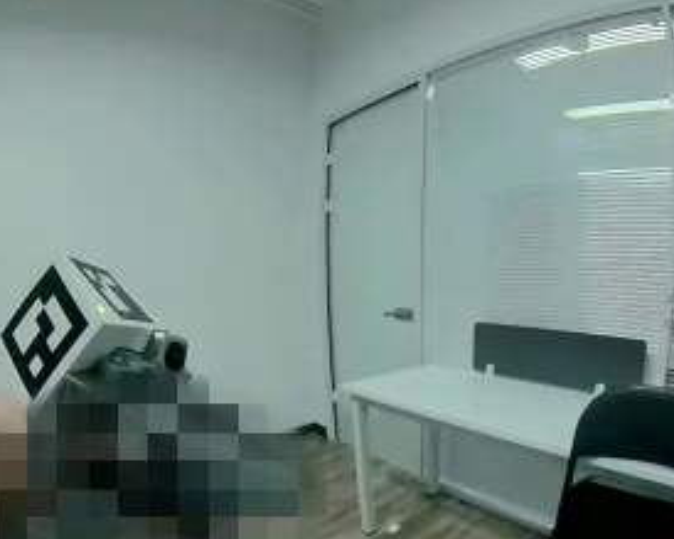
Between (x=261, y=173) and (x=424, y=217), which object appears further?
(x=261, y=173)

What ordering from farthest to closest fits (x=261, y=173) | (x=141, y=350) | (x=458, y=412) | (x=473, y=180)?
(x=261, y=173), (x=473, y=180), (x=458, y=412), (x=141, y=350)

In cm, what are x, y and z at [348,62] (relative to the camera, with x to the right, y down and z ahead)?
(1.1, -145.3, 267.6)

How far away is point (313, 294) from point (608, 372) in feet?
6.900

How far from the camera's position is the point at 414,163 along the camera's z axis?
6.840ft

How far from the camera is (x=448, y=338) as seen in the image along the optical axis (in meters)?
1.807

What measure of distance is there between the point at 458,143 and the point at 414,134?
335mm

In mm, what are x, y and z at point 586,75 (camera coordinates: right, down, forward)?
(931, -880, 1307)

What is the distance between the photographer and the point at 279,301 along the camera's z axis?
107.85 inches

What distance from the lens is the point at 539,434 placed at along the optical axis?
2.756 ft

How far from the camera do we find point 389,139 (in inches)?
89.61

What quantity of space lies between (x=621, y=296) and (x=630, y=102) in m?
0.774

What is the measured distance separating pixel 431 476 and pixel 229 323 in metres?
1.616

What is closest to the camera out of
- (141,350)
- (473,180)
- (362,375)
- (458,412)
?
(141,350)

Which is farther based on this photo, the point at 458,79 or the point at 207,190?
the point at 207,190

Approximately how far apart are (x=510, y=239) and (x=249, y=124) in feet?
6.462

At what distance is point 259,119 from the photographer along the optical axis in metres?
2.749

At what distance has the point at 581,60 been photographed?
4.360ft

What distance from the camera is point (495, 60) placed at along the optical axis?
5.560 ft

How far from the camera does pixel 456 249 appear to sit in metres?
1.804

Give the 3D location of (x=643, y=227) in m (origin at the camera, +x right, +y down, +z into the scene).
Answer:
(1.067, -0.229, 1.077)

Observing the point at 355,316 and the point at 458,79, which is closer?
the point at 458,79

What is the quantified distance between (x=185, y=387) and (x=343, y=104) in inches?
107.82
